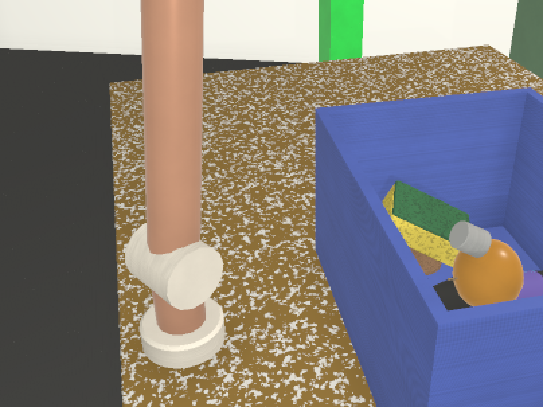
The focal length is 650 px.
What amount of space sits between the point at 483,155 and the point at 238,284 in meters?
0.379

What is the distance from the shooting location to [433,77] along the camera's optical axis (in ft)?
4.832

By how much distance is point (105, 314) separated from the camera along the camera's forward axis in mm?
2111

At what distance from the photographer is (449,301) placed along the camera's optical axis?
28.15 inches

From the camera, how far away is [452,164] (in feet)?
2.878

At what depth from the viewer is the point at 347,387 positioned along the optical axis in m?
0.716

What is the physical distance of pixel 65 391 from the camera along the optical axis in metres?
1.854

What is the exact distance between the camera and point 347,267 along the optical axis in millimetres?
743

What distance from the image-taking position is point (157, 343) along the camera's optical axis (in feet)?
2.424

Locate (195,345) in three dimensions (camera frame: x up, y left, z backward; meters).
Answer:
(-0.158, 0.084, -0.736)

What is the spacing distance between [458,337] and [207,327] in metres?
0.346

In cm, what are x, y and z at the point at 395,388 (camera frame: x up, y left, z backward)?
(-17.4, -11.7, -61.0)

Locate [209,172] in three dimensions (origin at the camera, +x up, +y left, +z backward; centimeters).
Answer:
(5.4, 10.7, -112.9)

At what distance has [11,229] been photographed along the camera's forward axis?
254.2 cm
